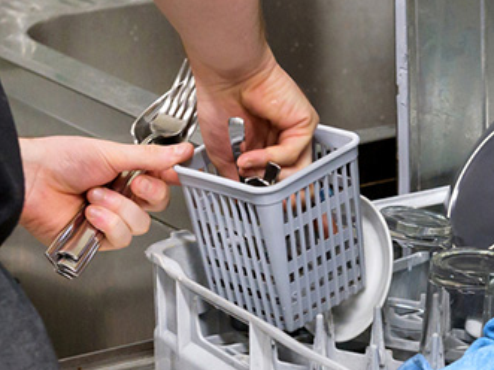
Question: Report the depth value at the perforated cutlery basket at (282,233).
Answer: 174 centimetres.

Question: What's the span of the fork at (144,132) along its longest direction?
Answer: 21 centimetres.

Question: depth from camera for the fork at (144,132)
Answer: 197 centimetres.

